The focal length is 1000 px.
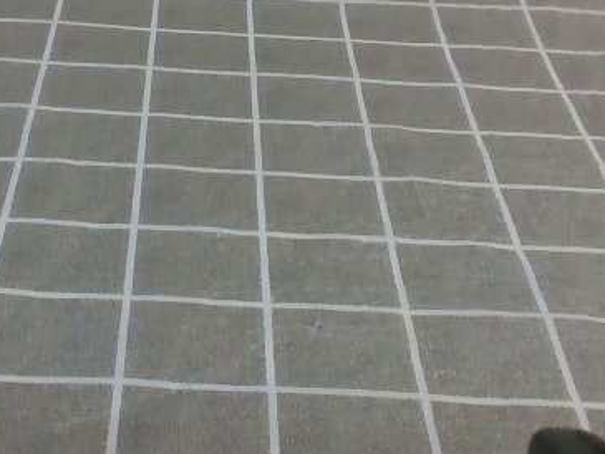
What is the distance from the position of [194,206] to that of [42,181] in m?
0.064

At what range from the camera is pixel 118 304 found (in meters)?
0.352

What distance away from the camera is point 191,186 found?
41.3 cm

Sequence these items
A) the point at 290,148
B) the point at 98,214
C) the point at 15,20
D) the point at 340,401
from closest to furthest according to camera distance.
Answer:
the point at 340,401
the point at 98,214
the point at 290,148
the point at 15,20

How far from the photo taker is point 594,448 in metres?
0.106

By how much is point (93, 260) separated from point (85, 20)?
19.3 centimetres

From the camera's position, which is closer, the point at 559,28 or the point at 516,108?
the point at 516,108

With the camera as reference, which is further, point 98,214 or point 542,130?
point 542,130

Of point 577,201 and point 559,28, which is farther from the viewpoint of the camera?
point 559,28

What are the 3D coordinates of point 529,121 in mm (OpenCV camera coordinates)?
(105, -49, 482)

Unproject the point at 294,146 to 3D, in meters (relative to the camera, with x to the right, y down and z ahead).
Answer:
(-0.004, -0.036, 0.445)

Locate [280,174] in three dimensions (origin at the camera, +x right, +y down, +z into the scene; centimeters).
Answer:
(-0.9, -2.2, 42.7)

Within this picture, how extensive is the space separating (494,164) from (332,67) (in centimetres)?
10.3

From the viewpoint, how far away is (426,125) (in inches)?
18.53

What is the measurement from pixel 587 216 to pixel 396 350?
0.123 metres

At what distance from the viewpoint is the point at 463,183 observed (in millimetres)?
436

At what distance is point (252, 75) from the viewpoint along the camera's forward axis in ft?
1.607

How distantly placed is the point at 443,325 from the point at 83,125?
0.184 metres

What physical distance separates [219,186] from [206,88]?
7.8 centimetres

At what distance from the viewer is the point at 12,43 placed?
0.489m

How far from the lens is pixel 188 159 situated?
428 millimetres

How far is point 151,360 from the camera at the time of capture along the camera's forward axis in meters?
0.333

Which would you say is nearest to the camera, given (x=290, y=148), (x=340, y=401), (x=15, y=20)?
(x=340, y=401)
